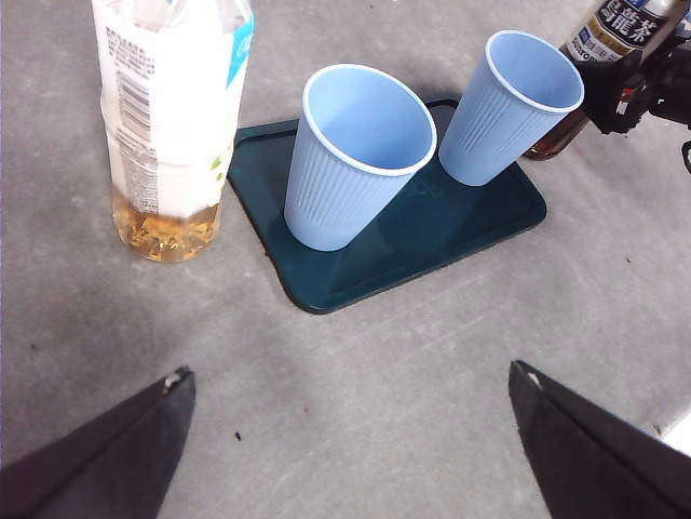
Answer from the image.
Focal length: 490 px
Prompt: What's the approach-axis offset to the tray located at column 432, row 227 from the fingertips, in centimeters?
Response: 29.2

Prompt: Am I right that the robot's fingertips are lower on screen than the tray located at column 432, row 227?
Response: Yep

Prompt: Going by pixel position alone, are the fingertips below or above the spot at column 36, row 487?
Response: Above

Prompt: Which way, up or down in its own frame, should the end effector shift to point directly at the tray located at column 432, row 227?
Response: down

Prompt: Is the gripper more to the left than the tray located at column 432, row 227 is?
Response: Yep

